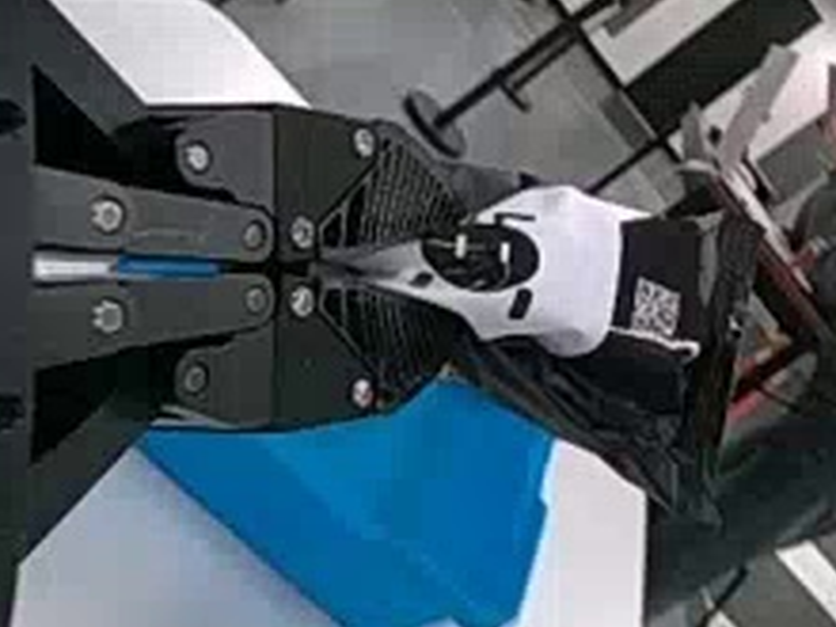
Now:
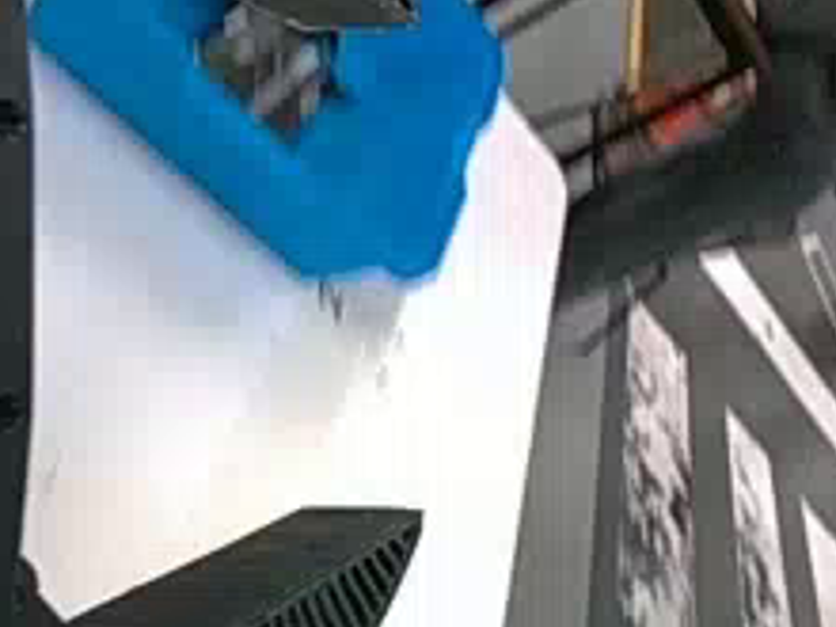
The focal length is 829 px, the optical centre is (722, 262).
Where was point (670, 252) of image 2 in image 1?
[748, 554]
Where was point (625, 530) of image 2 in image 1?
out of view
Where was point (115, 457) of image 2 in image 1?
out of view
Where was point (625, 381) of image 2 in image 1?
out of view
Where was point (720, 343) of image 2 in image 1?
out of view
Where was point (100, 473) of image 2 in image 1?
out of view
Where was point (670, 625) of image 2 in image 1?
out of view
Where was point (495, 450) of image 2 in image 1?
out of view
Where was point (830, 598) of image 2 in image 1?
out of view
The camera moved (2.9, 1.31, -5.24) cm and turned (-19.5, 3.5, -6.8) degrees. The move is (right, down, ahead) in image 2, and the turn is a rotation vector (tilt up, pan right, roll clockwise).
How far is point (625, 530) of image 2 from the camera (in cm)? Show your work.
Same point in image 1: out of view, so can't triangulate
Depth by eye ≈ 223.2 cm
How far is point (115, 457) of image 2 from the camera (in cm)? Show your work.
Same point in image 1: out of view, so can't triangulate
Depth by eye ≈ 33.8 cm
